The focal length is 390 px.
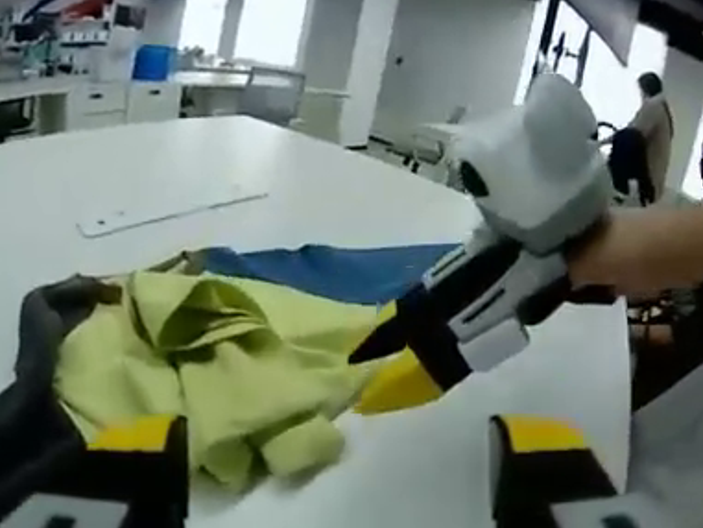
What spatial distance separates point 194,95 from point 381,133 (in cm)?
291.2

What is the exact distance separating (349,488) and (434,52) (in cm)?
533.9

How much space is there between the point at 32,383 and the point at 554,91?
34.1cm

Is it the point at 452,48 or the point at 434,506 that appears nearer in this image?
the point at 434,506

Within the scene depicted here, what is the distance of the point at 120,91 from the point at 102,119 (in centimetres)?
20.1

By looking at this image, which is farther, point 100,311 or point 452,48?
point 452,48

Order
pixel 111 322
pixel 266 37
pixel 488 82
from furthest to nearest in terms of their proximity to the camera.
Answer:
1. pixel 266 37
2. pixel 488 82
3. pixel 111 322

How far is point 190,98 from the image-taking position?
9.668ft

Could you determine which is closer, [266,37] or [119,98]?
[119,98]

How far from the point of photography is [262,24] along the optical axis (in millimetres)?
5096

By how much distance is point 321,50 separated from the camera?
411.6 centimetres

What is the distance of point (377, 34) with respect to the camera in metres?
4.07

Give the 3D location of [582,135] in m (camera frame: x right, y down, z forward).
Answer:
(0.111, -0.060, 0.155)

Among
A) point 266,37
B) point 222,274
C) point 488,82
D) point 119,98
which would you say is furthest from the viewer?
point 266,37

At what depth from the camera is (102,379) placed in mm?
217

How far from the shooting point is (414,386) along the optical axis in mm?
196

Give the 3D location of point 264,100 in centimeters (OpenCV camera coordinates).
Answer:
(-63.7, -121.3, 266.4)

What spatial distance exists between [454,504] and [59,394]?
0.26 m

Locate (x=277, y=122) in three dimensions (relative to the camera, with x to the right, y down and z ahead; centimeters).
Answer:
(-53.9, -104.3, 270.9)

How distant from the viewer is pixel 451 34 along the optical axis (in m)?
4.35

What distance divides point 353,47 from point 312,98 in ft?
3.07

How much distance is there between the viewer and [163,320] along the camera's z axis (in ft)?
0.72

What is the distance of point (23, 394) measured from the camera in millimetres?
169
